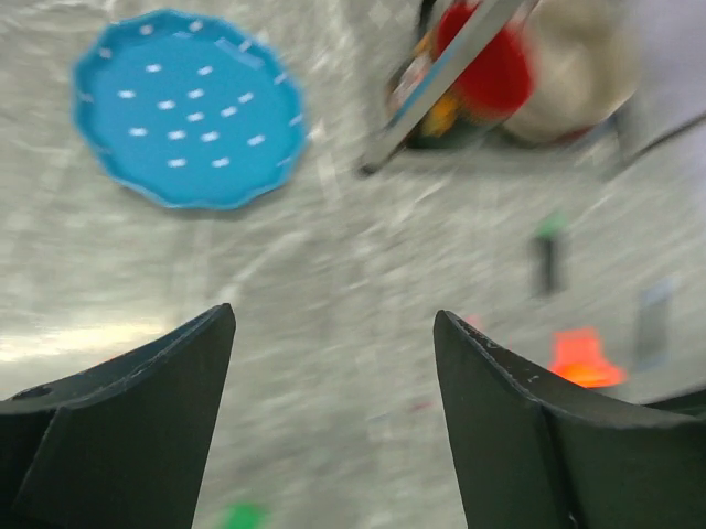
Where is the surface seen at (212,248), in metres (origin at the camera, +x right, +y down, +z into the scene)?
(-0.121, -0.017, 0.376)

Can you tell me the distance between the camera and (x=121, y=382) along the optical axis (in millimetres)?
82

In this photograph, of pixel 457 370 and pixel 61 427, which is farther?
pixel 457 370

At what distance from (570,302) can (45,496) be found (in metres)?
0.542

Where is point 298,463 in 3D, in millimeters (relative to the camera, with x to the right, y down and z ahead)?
(-44, 163, 358)

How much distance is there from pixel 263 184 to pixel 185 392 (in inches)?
12.12

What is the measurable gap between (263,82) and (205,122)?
74 millimetres

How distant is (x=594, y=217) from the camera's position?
56.1cm

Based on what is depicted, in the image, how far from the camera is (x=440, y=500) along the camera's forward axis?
0.394m

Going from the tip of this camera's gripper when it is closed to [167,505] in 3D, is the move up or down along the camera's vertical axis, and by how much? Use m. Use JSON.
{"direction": "down", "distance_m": 0.036}

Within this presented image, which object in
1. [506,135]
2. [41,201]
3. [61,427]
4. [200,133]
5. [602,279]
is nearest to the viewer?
[61,427]

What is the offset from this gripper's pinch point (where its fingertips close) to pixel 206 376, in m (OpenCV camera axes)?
(-0.035, 0.013, -0.028)

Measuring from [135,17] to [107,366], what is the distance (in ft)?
1.421

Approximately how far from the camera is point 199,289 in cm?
36.4

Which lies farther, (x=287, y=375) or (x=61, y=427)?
(x=287, y=375)

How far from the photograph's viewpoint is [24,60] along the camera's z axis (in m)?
0.359

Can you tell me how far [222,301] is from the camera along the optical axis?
1.209 feet

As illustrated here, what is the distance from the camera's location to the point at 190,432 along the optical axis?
0.362ft

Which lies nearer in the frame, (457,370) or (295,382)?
(457,370)

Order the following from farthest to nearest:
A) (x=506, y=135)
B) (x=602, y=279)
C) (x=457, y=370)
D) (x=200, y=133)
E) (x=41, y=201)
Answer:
(x=602, y=279) > (x=506, y=135) > (x=200, y=133) > (x=41, y=201) > (x=457, y=370)

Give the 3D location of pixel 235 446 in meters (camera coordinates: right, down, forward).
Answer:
(-0.093, 0.144, 0.344)

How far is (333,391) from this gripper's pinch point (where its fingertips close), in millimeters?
252

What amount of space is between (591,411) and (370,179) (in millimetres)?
402

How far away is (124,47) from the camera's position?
0.377m

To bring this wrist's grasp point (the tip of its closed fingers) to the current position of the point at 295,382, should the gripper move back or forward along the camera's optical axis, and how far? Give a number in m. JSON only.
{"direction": "forward", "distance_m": 0.224}

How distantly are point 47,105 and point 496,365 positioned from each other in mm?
418

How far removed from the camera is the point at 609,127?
0.583 m
